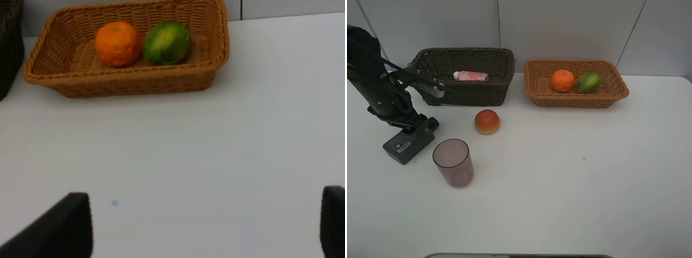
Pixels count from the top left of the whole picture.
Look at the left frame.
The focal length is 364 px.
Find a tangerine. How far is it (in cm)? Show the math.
Pixel: (118, 44)
Edges: (94, 44), (141, 44)
Size in pixels = 141 - 94 = 47 px
Physical size ≈ 6.9 cm
Depth = focal length * physical size / size in pixels = 364 * 6.9 / 47 = 53.4 cm
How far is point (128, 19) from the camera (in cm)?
62.1
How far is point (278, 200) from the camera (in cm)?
41.0
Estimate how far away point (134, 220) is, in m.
0.412
